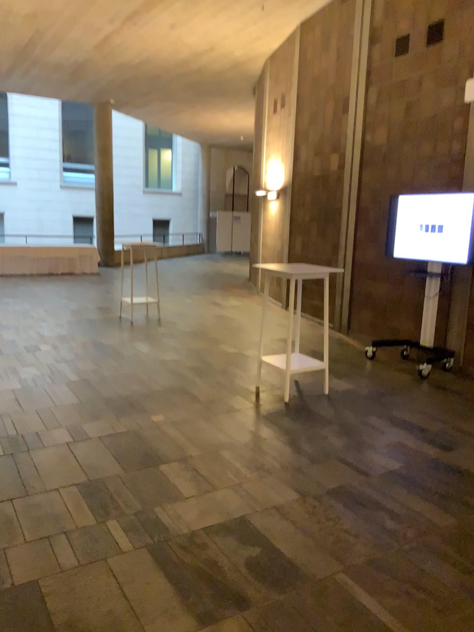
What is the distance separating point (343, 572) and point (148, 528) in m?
0.98

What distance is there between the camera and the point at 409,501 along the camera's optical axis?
2.97m

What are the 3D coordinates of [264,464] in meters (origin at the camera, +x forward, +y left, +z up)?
(3.38, -0.18, -1.01)

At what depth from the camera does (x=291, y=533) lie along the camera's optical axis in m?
2.64

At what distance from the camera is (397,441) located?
3.75 m

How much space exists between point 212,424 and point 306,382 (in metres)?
1.18

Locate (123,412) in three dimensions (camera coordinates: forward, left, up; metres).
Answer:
(4.16, 0.90, -0.83)

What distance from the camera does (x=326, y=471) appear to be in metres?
3.30

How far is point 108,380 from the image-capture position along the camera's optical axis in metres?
4.89

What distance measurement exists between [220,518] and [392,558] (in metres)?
0.88

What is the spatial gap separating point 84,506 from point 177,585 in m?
0.82

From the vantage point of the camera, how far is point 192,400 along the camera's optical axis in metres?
4.49

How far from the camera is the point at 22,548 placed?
2.47m

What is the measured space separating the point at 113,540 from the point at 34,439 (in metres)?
1.35

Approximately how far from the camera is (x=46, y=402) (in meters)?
4.28

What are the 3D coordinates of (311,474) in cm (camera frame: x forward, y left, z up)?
(326, -47, -103)

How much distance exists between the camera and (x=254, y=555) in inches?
96.9
